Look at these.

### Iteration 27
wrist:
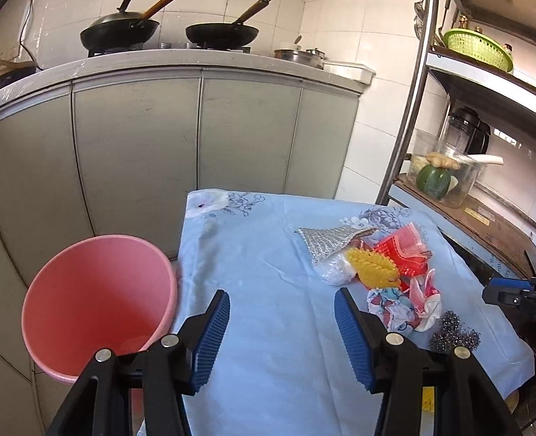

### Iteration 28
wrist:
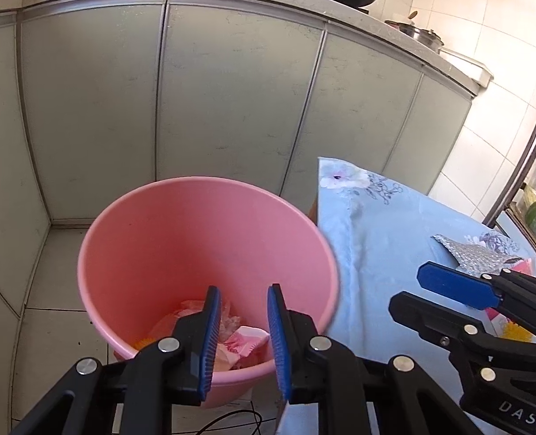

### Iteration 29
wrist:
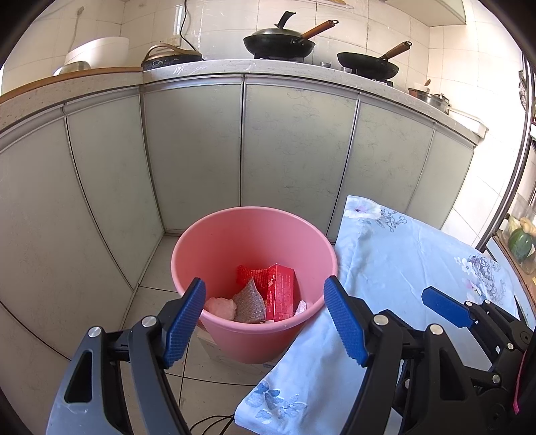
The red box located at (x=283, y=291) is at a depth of 35 centimetres.
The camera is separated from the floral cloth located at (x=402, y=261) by 29 centimetres.
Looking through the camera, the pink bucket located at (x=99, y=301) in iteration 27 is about 31 centimetres away.
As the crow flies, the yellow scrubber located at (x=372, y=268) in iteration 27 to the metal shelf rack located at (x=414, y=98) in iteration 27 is 52 centimetres.
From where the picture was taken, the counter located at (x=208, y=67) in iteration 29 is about 49 centimetres away.
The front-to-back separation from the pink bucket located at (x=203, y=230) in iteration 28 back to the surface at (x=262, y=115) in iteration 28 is 37 centimetres.
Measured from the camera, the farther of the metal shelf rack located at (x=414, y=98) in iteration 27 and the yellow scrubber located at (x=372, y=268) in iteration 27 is the metal shelf rack.
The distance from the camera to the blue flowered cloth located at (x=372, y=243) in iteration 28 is 30 centimetres.
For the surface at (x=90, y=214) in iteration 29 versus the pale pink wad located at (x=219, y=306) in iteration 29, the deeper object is the surface at (x=90, y=214) in iteration 29.
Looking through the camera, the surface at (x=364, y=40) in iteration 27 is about 88 centimetres away.
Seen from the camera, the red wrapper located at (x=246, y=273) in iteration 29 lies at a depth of 40 centimetres.
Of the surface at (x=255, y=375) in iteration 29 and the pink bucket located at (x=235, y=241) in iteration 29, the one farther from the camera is the surface at (x=255, y=375) in iteration 29.
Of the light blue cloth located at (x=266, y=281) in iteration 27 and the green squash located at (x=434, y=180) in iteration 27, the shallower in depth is the light blue cloth.
